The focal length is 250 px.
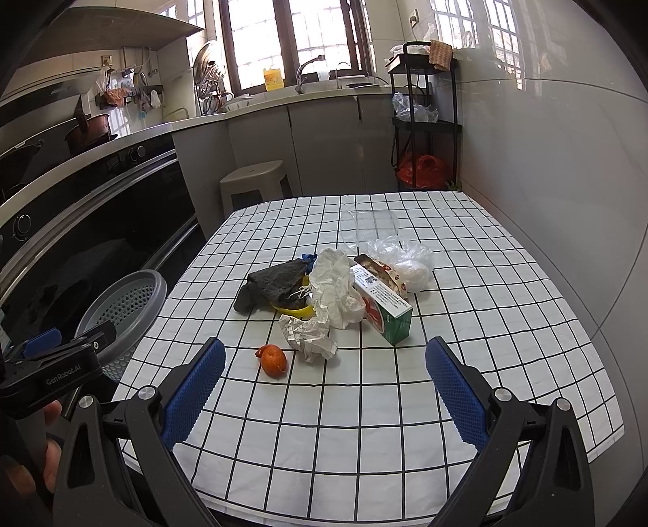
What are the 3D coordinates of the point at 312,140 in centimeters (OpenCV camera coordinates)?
(-6.7, -70.5, 115.1)

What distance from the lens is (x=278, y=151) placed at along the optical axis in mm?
1200

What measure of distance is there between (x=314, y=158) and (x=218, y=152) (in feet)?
1.640

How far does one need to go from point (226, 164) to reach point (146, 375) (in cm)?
116.3

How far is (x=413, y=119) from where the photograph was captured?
2.393ft

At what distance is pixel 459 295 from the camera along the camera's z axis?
0.316 metres

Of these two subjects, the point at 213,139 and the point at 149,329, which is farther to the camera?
the point at 213,139

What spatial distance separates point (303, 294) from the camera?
1.084 feet

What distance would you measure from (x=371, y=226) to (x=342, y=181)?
0.875 m

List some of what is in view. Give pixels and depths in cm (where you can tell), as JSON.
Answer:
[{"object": "green-white carton", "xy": [385, 308], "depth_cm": 25.3}, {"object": "yellow dish", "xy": [299, 314]}]

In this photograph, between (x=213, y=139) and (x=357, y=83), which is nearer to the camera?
(x=213, y=139)

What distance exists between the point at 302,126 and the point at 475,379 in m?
1.323

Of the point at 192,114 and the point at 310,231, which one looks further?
the point at 192,114

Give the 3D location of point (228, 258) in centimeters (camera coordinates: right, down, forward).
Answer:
(-19.9, -3.9, 48.2)

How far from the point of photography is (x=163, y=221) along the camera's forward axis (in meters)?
0.729

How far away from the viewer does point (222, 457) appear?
18.3 centimetres

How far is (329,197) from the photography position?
0.640 meters

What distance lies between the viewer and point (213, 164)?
1021 mm
